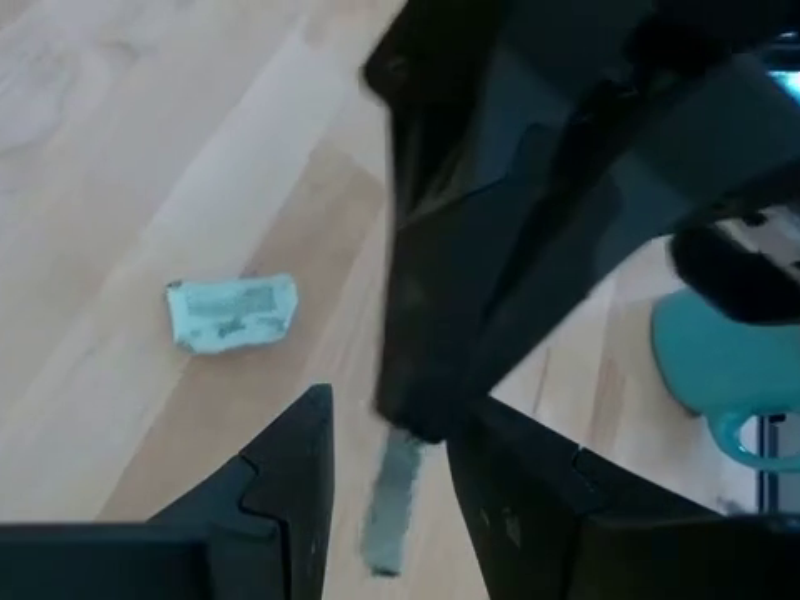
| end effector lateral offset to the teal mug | right: 25.1 cm |
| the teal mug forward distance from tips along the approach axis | 21.2 cm |
